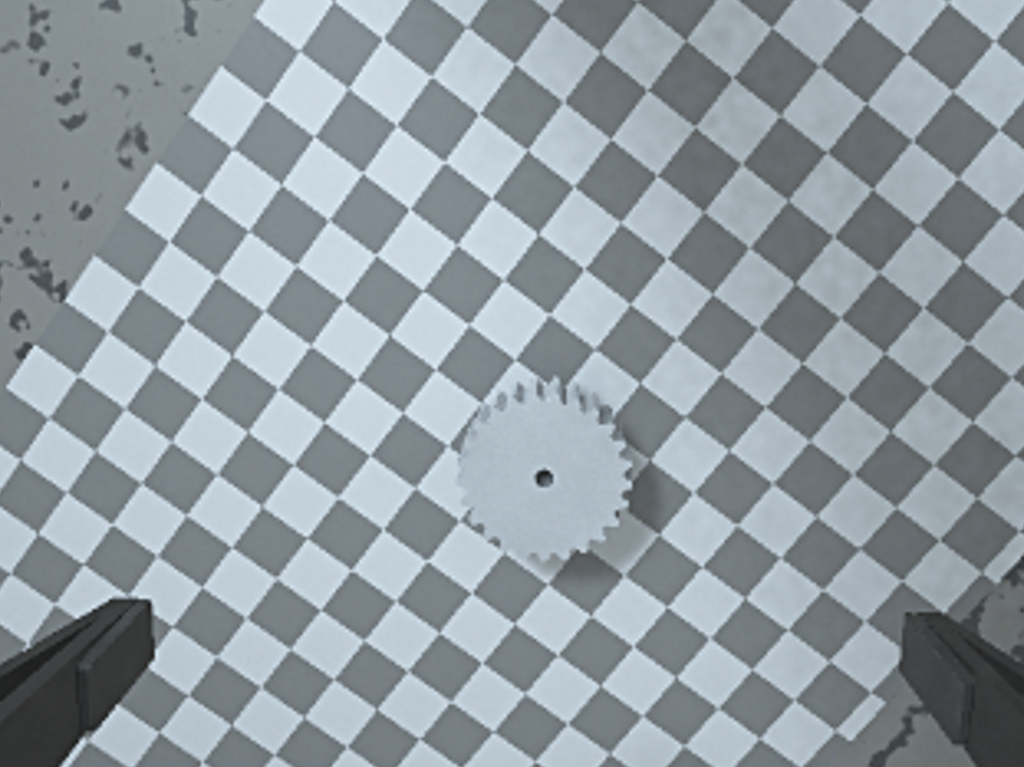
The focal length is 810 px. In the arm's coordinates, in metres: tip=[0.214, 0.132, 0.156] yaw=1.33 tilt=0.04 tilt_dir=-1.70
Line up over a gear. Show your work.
Gear: at (554, 446)
Where the gripper would land: (551, 399)
Error right in the image ≈ 0.001 m
Error up in the image ≈ -0.013 m
Image right, in the arm's axes = (cos(yaw), sin(yaw)) = (cos(1.33), sin(1.33)) = (0.238, 0.971)
Image up, in the arm's axes = (-sin(yaw), cos(yaw)) = (-0.971, 0.238)
Move = error right × image right + error up × image up = 0.001 × (0.238, 0.971) + (-0.013) × (-0.971, 0.238) = (0.013, -0.002) m
New position = tip + move = (0.214, 0.132) + (0.013, -0.002) = (0.227, 0.130) m
Distance to move = √(0.013² + (-0.002)²) = 0.013 m
Lined up before moving (within 0.02 m)? 0.013 < 0.02, so yes
